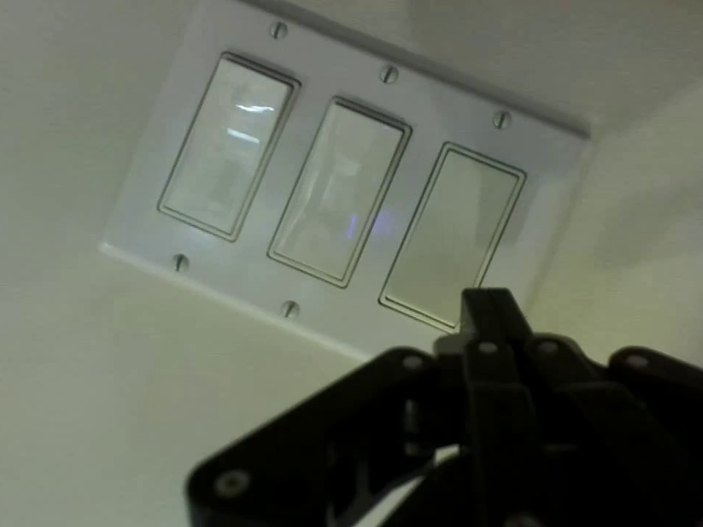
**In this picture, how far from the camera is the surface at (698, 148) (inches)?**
8.0 inches

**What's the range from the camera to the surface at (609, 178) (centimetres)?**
20.6 centimetres

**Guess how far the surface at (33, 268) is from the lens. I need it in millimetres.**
227 millimetres

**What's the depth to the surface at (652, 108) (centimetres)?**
20.4 centimetres

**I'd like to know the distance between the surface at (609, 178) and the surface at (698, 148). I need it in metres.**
0.036 metres

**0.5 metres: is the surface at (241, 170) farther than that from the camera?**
no

